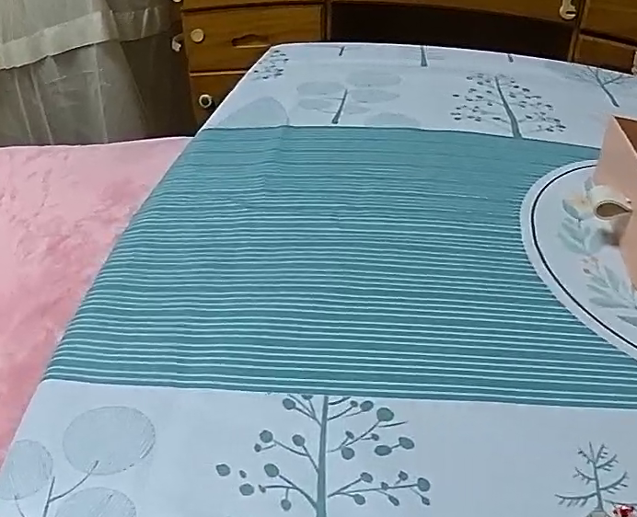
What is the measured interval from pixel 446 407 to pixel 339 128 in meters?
0.24

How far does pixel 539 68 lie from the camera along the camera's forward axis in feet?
1.60

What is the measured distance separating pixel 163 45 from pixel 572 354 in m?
1.29

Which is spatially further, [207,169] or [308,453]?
[207,169]

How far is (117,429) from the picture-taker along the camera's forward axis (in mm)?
219

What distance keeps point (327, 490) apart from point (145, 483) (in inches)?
2.81

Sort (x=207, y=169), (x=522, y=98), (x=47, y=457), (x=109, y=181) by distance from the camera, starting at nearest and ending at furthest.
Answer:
(x=47, y=457), (x=207, y=169), (x=522, y=98), (x=109, y=181)

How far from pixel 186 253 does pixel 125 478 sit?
13.2 centimetres

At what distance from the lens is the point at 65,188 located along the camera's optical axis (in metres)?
0.63

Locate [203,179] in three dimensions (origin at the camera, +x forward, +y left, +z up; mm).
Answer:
(360, 74, 52)

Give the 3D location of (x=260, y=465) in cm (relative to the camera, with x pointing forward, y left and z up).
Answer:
(19.9, 2.3, -7.5)

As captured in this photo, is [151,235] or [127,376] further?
[151,235]

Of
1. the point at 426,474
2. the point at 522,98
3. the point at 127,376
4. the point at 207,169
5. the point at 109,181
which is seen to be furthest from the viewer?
the point at 109,181

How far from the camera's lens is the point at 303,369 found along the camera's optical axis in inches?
9.14

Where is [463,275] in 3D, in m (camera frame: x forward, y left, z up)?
(0.269, -0.070, -0.007)

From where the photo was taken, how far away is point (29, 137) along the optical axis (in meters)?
1.34

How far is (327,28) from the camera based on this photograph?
1.14m

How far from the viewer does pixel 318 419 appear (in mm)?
212

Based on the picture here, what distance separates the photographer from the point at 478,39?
42.57 inches

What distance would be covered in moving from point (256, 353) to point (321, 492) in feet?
0.24

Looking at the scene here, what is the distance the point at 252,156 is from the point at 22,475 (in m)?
0.24

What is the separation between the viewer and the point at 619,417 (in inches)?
7.77
